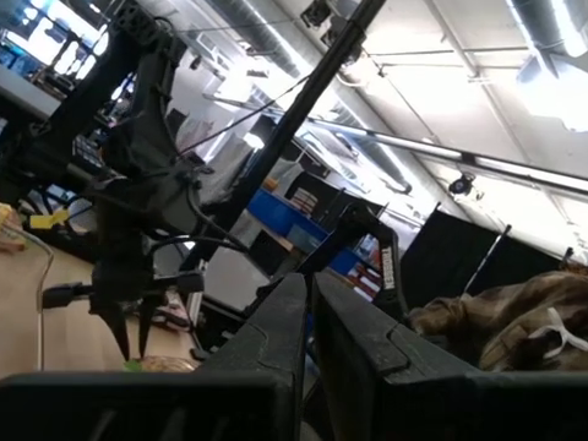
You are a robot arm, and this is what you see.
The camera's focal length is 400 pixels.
From where this photo was taken, how far away is the point at 64,241 in inches? Answer in a sentence.
=> The depth is 27.4 inches.
camera to the point at 197,92 distance pls
Report lengths in inches. Answer in a sentence.
=> The point at 197,92 sits about 184.6 inches away.
Distance from camera: which is greater, the point at 23,180 or the point at 99,352? Tell me briefly.
=> Probably the point at 23,180.
What's the camera's distance to the point at 124,279 in inches? Answer in a sentence.
=> I'd say 16.6 inches.
What's the depth to the point at 6,315 in inches? Tell me briefly.
=> About 16.4 inches from the camera.
